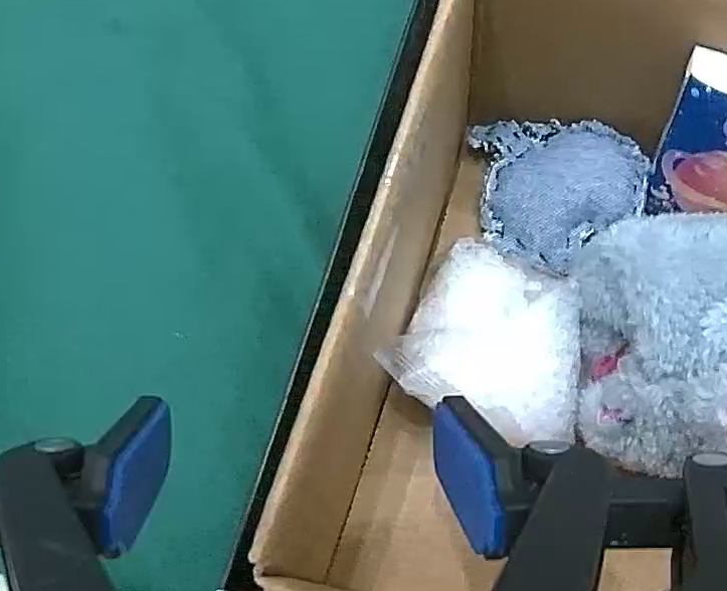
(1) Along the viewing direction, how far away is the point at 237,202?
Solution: 30 centimetres
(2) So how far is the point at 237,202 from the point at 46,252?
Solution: 9 centimetres
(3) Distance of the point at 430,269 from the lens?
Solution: 25 centimetres
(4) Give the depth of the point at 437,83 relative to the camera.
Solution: 20 centimetres
